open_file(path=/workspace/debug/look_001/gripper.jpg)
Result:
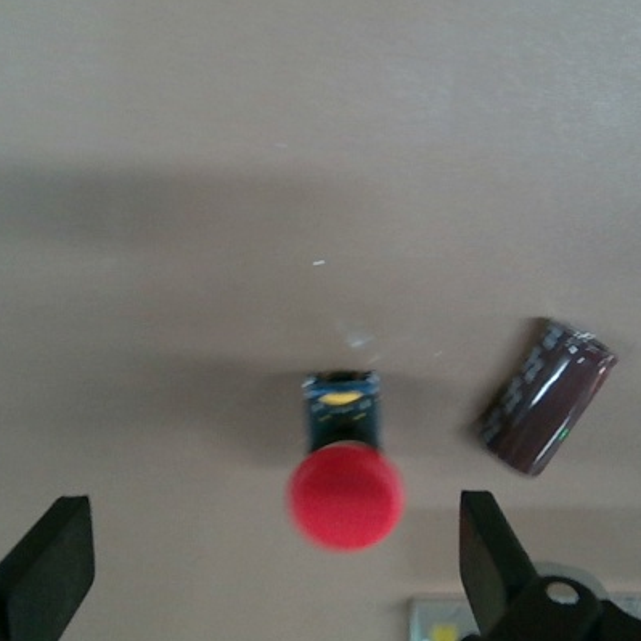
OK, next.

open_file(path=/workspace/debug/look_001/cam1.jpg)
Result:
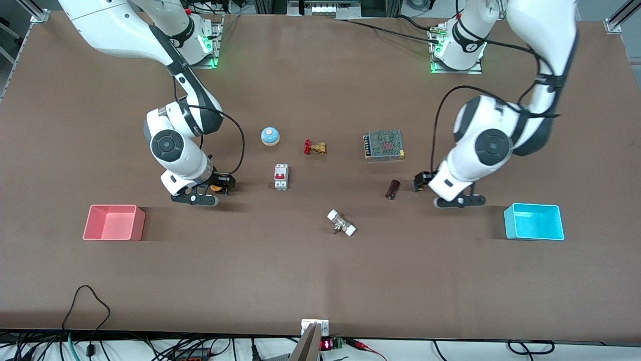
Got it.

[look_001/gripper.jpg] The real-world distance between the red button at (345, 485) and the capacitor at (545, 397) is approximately 0.097 meters.
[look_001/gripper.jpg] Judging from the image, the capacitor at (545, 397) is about 0.063 meters long.
